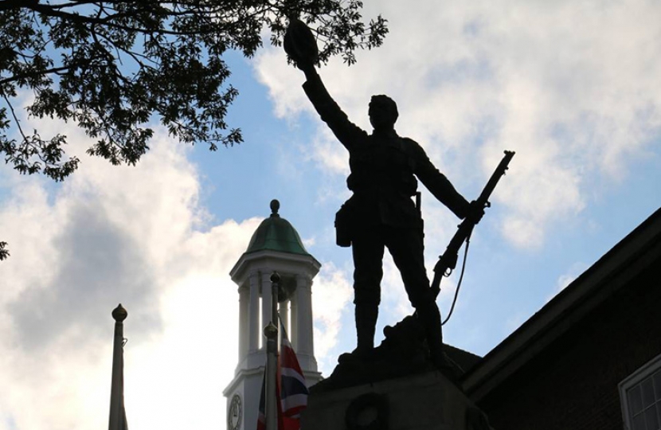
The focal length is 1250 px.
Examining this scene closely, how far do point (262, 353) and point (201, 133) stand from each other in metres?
36.2

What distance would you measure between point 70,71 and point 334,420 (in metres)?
7.63

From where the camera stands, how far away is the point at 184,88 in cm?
1603

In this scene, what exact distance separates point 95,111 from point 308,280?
123 ft

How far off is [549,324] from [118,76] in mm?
6864

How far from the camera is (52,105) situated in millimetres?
15914

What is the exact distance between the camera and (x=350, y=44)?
16016mm

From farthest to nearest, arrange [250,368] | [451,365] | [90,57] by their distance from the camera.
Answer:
[250,368], [90,57], [451,365]

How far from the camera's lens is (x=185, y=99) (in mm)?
16172

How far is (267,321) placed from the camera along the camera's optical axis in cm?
5116

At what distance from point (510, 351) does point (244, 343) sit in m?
35.8

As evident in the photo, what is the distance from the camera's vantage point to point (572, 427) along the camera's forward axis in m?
17.4

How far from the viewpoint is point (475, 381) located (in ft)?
62.3

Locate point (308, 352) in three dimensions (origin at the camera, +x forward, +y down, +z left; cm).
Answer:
(5175, 570, 91)

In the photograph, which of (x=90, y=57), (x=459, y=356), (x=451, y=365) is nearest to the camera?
(x=451, y=365)

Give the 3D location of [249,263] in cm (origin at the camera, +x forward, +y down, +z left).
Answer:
(5284, 204, 343)

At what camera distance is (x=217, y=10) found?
51.9 feet

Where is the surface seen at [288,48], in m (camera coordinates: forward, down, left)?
(10.73, -1.44, 0.36)

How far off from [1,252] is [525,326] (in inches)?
292

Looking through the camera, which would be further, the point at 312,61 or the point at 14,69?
the point at 14,69

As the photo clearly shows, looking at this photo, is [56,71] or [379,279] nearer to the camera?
[379,279]

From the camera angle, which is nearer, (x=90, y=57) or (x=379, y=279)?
(x=379, y=279)

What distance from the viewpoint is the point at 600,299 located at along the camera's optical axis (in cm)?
1680
